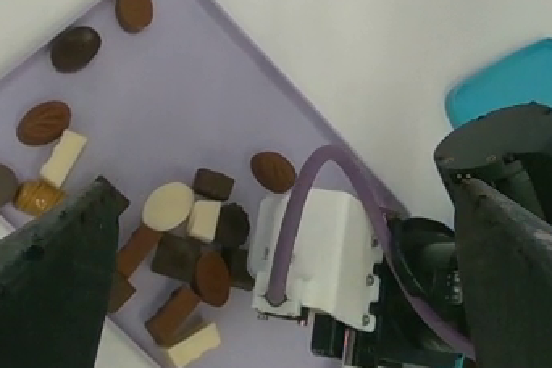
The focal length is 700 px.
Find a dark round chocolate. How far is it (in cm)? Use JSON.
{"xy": [75, 44], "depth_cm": 45.7}
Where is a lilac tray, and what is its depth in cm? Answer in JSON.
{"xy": [179, 99], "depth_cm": 50.1}
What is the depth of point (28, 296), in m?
0.10
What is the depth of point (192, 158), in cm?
49.3
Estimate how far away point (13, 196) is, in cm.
41.9
